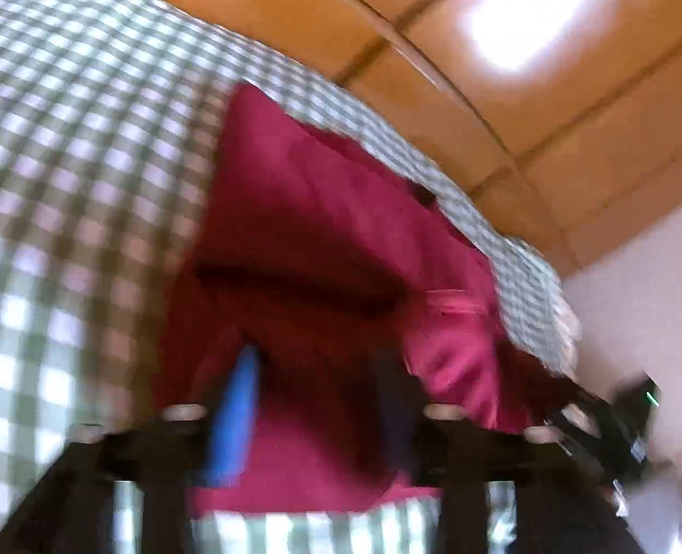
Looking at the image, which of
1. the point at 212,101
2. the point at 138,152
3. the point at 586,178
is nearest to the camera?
the point at 138,152

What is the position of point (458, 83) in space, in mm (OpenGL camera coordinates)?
(198, 310, -461)

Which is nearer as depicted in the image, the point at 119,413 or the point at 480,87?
the point at 119,413

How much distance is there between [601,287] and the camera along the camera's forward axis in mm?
1021

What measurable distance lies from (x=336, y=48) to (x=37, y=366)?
0.500 m

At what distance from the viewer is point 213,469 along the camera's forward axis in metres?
0.065

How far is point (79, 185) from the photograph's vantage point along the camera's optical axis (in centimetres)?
18.0

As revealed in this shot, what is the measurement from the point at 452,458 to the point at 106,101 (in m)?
0.336

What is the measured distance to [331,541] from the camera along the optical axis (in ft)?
0.690

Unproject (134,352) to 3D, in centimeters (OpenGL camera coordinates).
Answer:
(-12.4, -4.8, -17.4)

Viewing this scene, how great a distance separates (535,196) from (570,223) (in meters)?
0.225

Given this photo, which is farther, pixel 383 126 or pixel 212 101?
pixel 383 126

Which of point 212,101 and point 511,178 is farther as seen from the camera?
point 511,178

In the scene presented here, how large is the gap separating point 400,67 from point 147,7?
0.373 m

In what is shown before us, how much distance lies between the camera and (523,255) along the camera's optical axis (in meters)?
0.848

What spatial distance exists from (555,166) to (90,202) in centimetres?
81.9

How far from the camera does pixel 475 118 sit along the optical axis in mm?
524

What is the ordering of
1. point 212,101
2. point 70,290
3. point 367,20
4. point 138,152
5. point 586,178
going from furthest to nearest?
point 586,178
point 367,20
point 212,101
point 138,152
point 70,290

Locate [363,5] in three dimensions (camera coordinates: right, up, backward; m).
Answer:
(0.039, 0.364, -0.346)

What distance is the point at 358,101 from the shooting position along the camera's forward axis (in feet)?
1.606

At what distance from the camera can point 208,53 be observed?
318 mm

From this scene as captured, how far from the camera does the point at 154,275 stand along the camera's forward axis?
7.98 inches

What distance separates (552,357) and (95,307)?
1.055m
